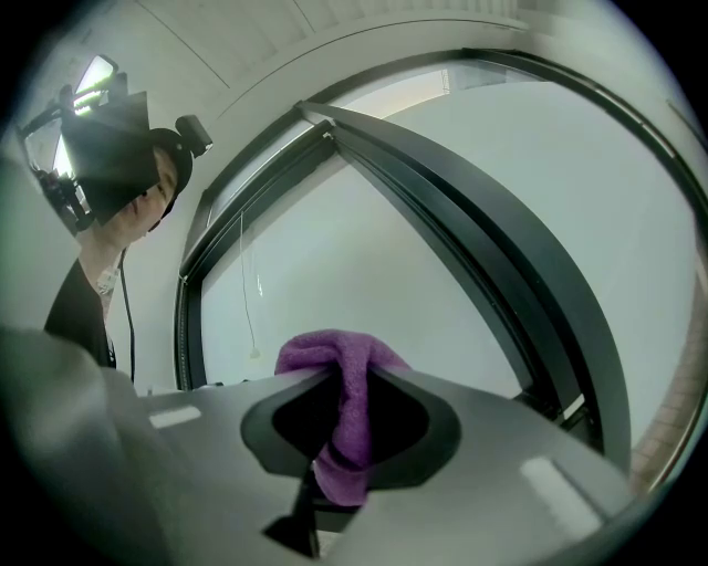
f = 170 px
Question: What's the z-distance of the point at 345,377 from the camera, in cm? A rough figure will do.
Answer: Estimated at 9 centimeters.

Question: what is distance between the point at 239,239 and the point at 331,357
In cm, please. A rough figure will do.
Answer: They're about 64 centimeters apart.

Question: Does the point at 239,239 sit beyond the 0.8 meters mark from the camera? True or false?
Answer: false

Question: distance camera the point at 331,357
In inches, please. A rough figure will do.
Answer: Roughly 4 inches.

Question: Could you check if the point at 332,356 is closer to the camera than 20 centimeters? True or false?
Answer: true

